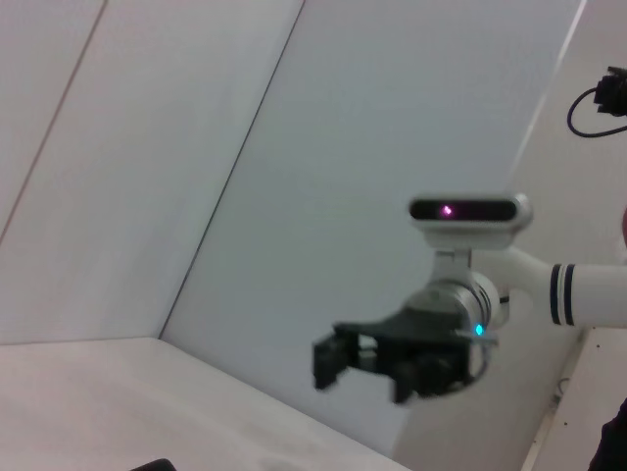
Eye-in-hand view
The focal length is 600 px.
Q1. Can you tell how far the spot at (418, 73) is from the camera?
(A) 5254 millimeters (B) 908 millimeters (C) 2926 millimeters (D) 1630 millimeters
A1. (B) 908 millimeters

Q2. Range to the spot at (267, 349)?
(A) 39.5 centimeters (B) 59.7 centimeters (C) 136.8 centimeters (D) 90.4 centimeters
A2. (D) 90.4 centimeters

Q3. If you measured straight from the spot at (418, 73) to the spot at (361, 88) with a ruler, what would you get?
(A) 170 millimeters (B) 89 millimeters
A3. (B) 89 millimeters

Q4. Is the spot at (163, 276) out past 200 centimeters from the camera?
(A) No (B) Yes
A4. (A) No

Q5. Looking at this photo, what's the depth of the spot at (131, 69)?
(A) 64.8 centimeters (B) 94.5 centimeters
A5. (A) 64.8 centimeters

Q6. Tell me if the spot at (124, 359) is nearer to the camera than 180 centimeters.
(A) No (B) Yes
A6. (B) Yes

